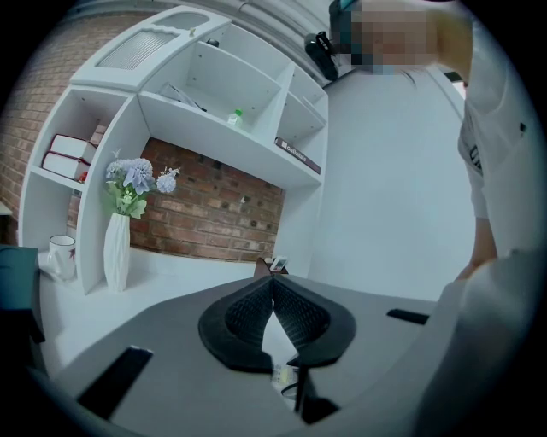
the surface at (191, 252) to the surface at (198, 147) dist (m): 0.442
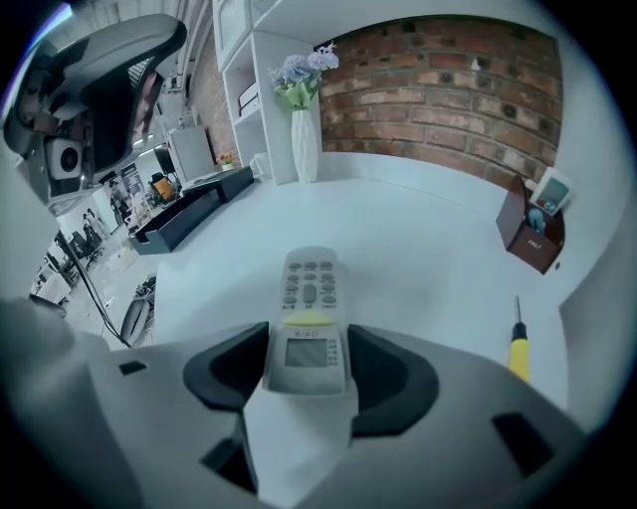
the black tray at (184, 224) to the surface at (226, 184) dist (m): 0.180
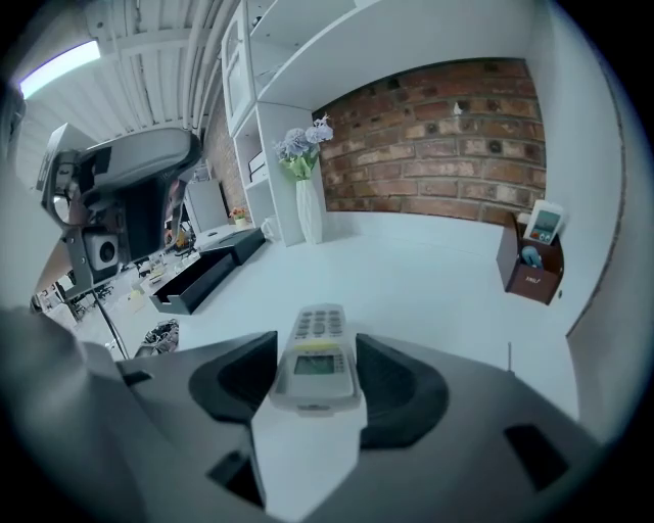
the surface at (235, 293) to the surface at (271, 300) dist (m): 0.102
